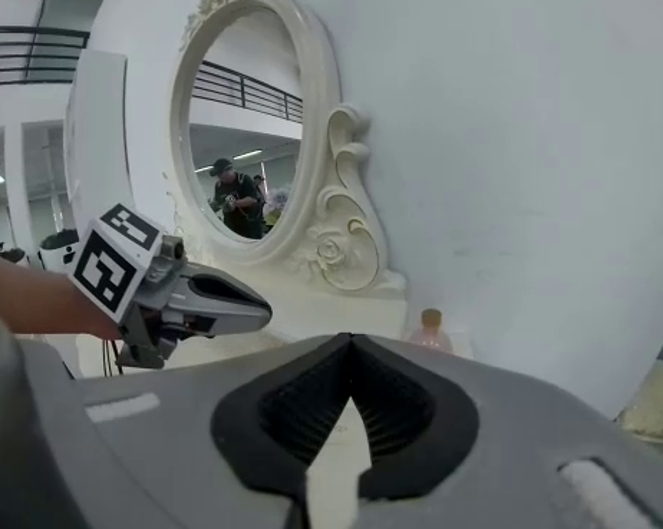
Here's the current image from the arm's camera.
Who is nearer to the camera, the spot at pixel <356, 75> or the spot at pixel <160, 308>?
The spot at pixel <160, 308>
camera to the spot at pixel <393, 68> distance pls
24.3 cm
The spot at pixel <316, 287> and the spot at pixel <523, 158>: which one is nearer to the camera?
The spot at pixel <523, 158>
What's the straight distance from the spot at pixel <393, 68> over to the spot at pixel <306, 37>?
15.6 cm
How much distance separates the camera from the spot at pixel <395, 321>?
32.5 cm
Please report the distance between the lens and the spot at pixel <306, 37>.
23.9 cm
In the actual world, the spot at pixel <395, 321> is how far from the spot at pixel <356, 75>?
40.4 cm
